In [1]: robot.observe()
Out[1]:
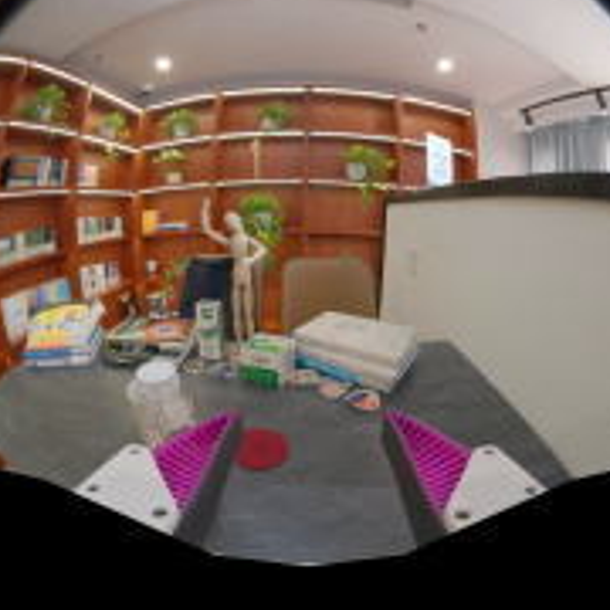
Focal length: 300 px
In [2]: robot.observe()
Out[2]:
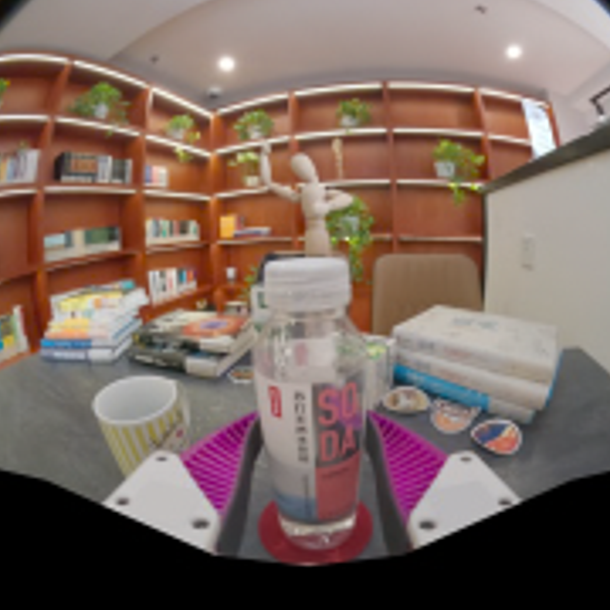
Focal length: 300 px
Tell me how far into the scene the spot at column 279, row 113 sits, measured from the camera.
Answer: about 2253 millimeters
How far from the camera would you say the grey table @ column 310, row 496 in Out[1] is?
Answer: about 316 millimeters
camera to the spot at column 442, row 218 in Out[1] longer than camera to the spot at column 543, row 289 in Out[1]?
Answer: yes
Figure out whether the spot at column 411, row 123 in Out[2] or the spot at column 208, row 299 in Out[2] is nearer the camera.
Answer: the spot at column 411, row 123 in Out[2]
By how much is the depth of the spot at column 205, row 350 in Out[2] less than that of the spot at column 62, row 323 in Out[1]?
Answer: 97 millimeters
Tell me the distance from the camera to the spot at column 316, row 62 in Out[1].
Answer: about 1744 millimeters
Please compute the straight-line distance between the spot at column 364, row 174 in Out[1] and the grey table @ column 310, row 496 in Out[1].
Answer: about 2390 millimeters
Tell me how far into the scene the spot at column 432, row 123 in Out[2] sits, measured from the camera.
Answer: about 1927 millimeters
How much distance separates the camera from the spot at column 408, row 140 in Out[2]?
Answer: about 2027 millimeters
